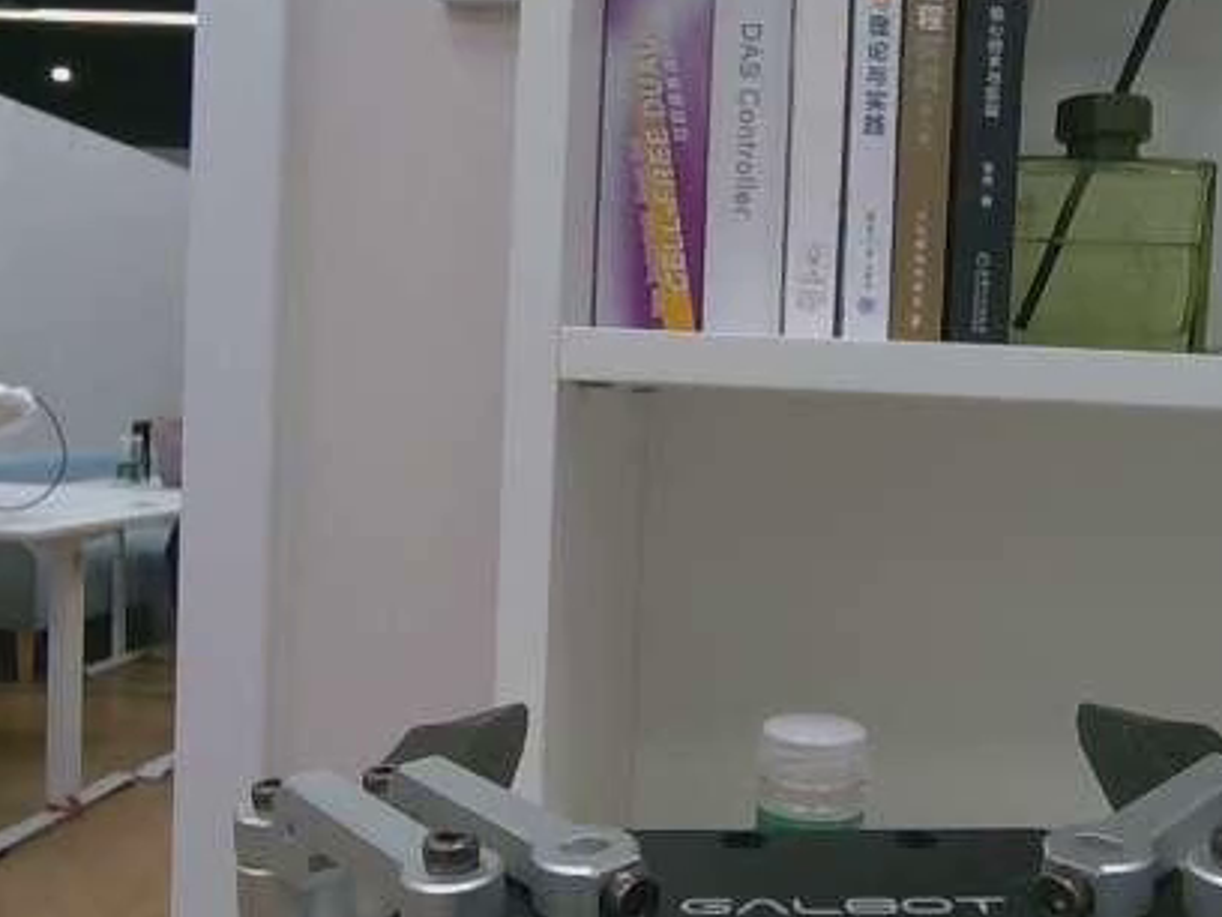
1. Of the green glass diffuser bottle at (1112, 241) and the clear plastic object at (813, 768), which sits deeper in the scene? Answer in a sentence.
Comparing the clear plastic object at (813, 768) and the green glass diffuser bottle at (1112, 241), the more distant object is the green glass diffuser bottle.
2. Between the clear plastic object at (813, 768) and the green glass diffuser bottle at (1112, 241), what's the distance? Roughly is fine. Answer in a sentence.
The distance separating the clear plastic object at (813, 768) and the green glass diffuser bottle at (1112, 241) is roughly 253 millimeters.
